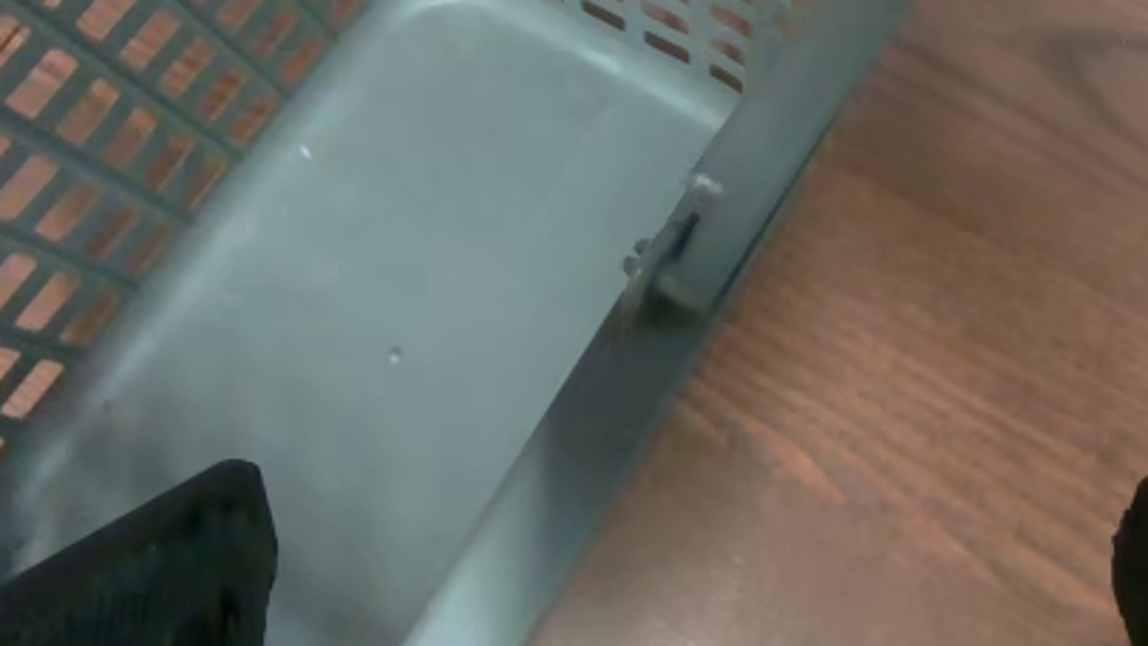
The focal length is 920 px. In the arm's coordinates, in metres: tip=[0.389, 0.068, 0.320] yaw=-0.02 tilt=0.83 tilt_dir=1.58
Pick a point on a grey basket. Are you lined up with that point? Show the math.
Grey basket: pixel (361, 114)
Where the gripper would land if it went straight down: (725, 549)
Offset right in the picture ~ -0.181 m
Offset up in the picture ~ 0.199 m
Picture right, in the arm's axes = (cos(yaw), sin(yaw)) = (cos(-0.02), sin(-0.02)) = (1.000, -0.020)
Picture up, in the arm's axes = (-sin(yaw), cos(yaw)) = (0.020, 1.000)
Move = offset right * picture right + offset up * picture up = -0.181 * (1.000, -0.020) + 0.199 * (0.020, 1.000) = (-0.177, 0.203) m
Target = tip + move = (0.389, 0.068) + (-0.177, 0.203) = (0.212, 0.271) m
Length of the move = sqrt((-0.177)**2 + 0.203**2) = 0.269 m
Lined up (within 0.02 m)? 0.269 >= 0.02, so no
